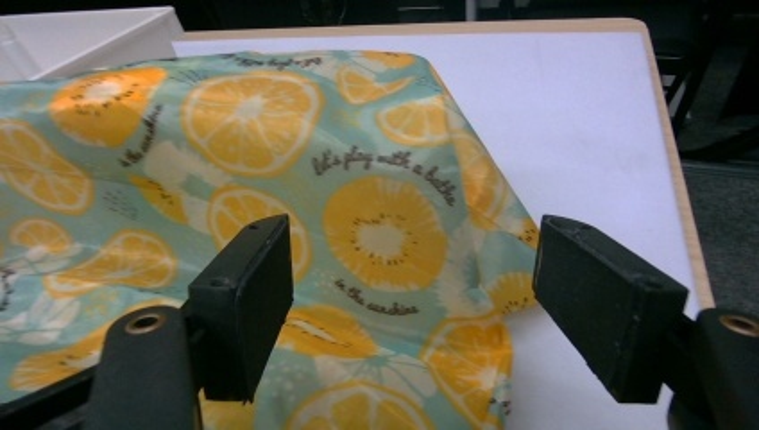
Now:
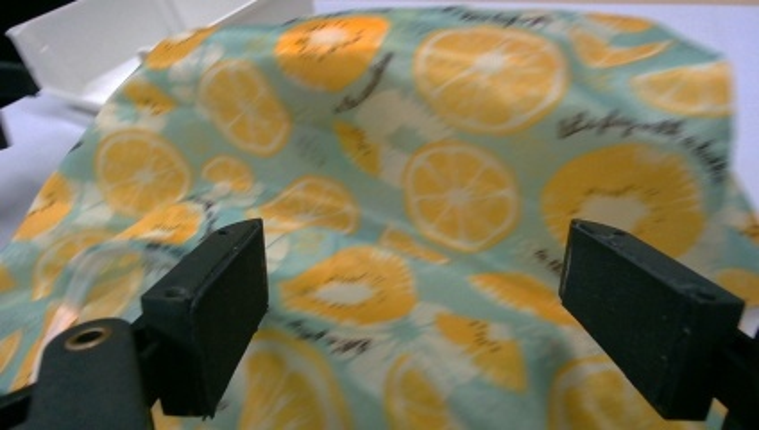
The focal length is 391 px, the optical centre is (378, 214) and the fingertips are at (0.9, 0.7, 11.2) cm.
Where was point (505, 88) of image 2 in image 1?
[262, 133]
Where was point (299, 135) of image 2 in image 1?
[103, 190]
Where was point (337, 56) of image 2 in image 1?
[110, 111]
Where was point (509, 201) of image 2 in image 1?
[300, 237]
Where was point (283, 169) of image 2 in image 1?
[99, 225]
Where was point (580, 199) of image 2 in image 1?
[353, 230]
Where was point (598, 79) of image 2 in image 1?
[351, 116]
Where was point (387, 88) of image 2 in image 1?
[163, 140]
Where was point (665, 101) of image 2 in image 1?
[398, 133]
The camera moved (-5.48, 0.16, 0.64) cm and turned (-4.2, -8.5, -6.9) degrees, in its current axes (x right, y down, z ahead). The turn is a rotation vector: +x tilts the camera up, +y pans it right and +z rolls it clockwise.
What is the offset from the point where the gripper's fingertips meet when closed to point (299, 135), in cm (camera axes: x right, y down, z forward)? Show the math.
Same point in image 1: (103, 190)
Lens distortion: small
Corrected for the turn = (103, 190) rotated by (4.2, 8.5, 6.9) degrees = (186, 137)
Disparity in x = 186 - 299 = -113 px
Pixels from centre = 186 - 378 = -192 px
Depth = (focal length × move right - pixels from centre × move ahead) / disparity = (391 × (-5.48) - (-192) × 0.64) / (-113) = (-2142.68 - (-122.88)) / (-113) = -2019.8 / (-113) = 17.9 cm
Right of the camera = (x - centre x) × depth / focal length = (299 - 378) × 17.9 / 391 = -3.6 cm
Down from the camera = (y - centre y) × depth / focal length = (135 - 214) × 17.9 / 391 = -3.6 cm
From the fingertips = (right, down, depth) - fingertips = (-3.6, -3.6, 17.9) - (0.9, 0.7, 11.2) = (-4.5, -4.3, 6.7) cm
Is that point where the fingertips would close? no
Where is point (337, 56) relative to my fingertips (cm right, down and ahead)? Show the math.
Same point in image 1: (110, 111)
Lens distortion: small
Corrected for the turn = (110, 111) rotated by (4.2, 8.5, 6.9) degrees = (197, 63)
Disparity in x = 197 - 337 = -140 px
Pixels from centre = 197 - 378 = -181 px
Depth = (focal length × move right - pixels from centre × move ahead) / disparity = (391 × (-5.48) - (-181) × 0.64) / (-140) = (-2142.68 - (-115.84)) / (-140) = -2026.84 / (-140) = 14.5 cm
Right of the camera = (x - centre x) × depth / focal length = (337 - 378) × 14.5 / 391 = -1.5 cm
Down from the camera = (y - centre y) × depth / focal length = (56 - 214) × 14.5 / 391 = -5.9 cm
From the fingertips = (right, down, depth) - fingertips = (-1.5, -5.9, 14.5) - (0.9, 0.7, 11.2) = (-2.4, -6.6, 3.3) cm
Is that point where the fingertips would close? no
